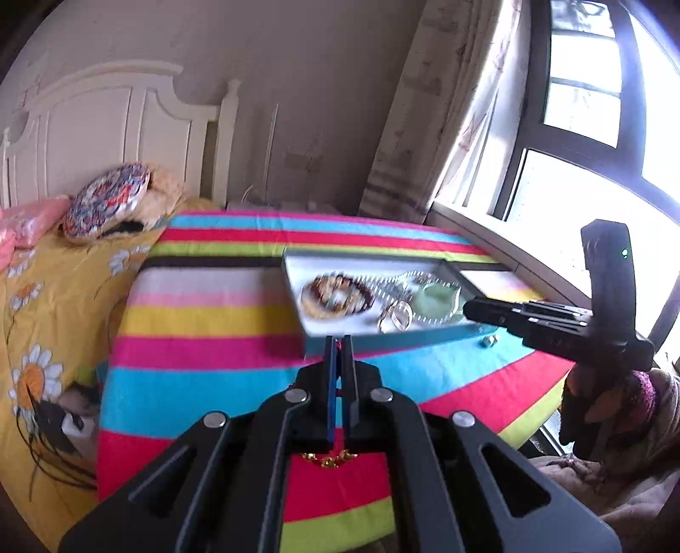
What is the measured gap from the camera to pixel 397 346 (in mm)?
267

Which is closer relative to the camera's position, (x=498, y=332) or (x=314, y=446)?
(x=314, y=446)

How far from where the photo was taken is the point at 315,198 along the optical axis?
127.1cm

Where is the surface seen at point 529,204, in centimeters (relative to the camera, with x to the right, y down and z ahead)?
(85.9, -33.9, 92.2)

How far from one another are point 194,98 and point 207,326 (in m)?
1.106

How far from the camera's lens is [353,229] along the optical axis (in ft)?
1.911

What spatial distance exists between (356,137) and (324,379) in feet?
4.296

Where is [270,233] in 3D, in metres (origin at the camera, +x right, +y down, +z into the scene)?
(-0.128, -0.086, 0.472)

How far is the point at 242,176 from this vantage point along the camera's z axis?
1.078 m

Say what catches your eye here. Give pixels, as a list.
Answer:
- red bracelet [329,459]

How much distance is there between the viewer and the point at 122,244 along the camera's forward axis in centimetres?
62.6

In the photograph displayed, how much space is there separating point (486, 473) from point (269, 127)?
4.106ft

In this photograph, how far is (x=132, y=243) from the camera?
637 millimetres

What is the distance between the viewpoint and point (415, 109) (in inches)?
34.95

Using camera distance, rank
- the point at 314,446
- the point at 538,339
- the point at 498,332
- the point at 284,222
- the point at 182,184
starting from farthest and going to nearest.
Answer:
1. the point at 182,184
2. the point at 284,222
3. the point at 498,332
4. the point at 538,339
5. the point at 314,446

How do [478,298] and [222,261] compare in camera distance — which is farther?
[222,261]

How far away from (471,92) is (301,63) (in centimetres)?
74.8

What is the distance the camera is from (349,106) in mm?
1063
